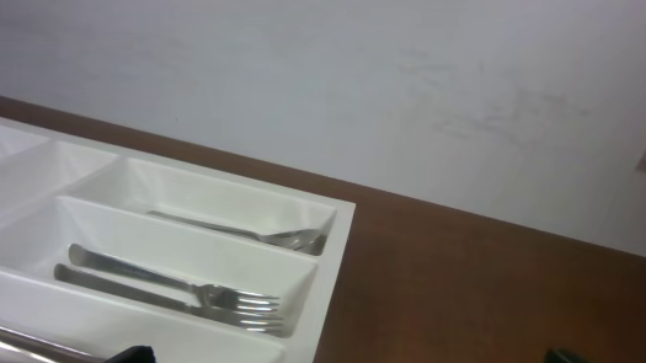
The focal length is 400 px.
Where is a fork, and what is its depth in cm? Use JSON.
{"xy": [215, 295], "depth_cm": 33.6}
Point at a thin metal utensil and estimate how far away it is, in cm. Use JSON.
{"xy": [305, 240], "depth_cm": 42.1}
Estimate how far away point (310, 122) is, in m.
0.60
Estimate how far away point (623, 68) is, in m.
0.51
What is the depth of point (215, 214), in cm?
44.7
